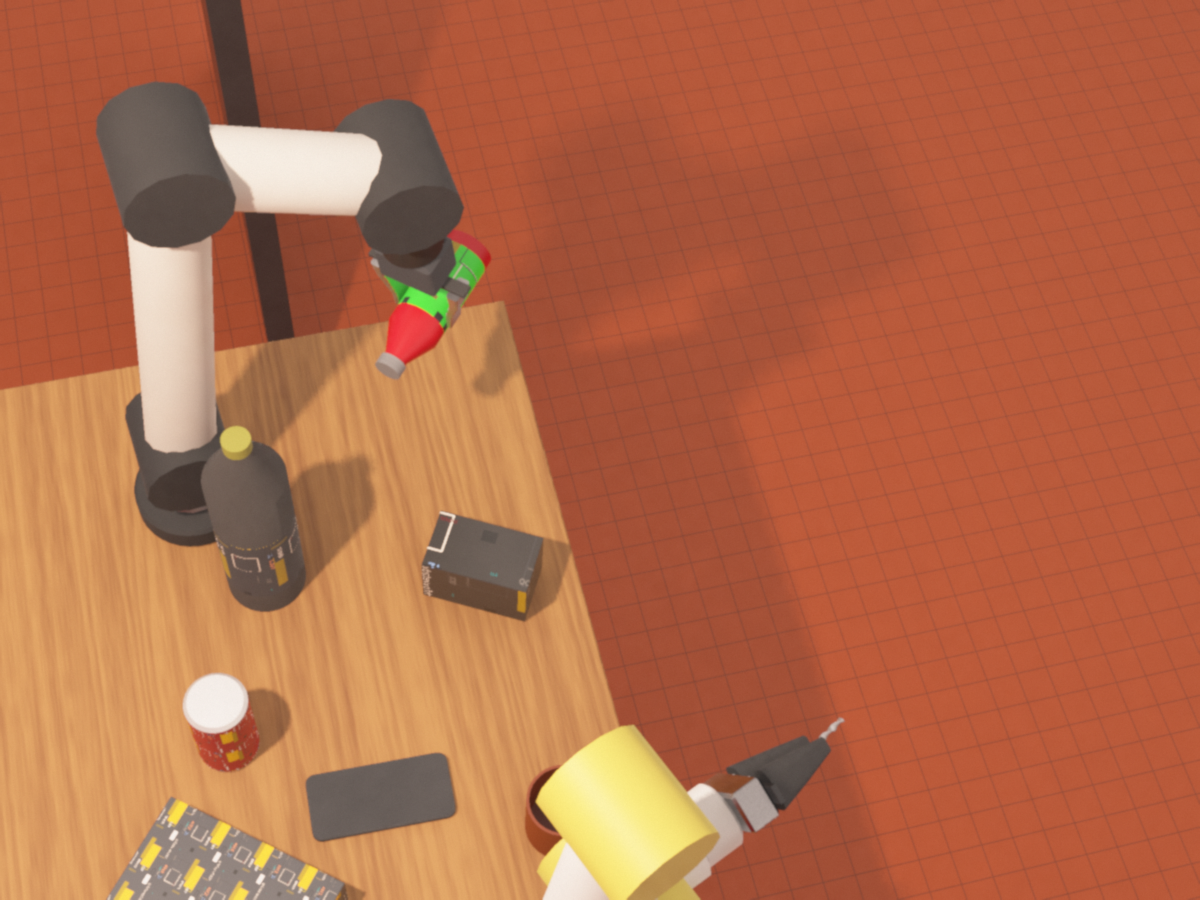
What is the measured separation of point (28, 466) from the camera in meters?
2.188

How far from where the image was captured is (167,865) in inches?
74.95

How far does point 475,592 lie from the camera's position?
2090 mm

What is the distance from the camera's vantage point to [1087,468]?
10.786ft

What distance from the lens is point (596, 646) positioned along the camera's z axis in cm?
211.2

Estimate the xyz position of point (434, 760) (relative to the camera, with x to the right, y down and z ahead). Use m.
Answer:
(-0.179, 0.335, 2.026)

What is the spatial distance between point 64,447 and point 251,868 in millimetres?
589

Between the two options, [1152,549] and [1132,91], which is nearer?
[1152,549]

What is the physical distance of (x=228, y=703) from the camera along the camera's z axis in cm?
192.5

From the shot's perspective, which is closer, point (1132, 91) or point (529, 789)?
point (529, 789)

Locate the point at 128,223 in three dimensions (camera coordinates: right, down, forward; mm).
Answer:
(-413, -198, 1642)

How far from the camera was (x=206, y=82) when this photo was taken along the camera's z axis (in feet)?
11.865

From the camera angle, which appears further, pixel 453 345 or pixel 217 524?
pixel 453 345

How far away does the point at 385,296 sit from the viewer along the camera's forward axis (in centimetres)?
339.0

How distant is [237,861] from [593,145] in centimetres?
198.8

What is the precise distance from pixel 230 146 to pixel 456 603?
658 mm

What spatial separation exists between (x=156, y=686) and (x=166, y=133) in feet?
2.274
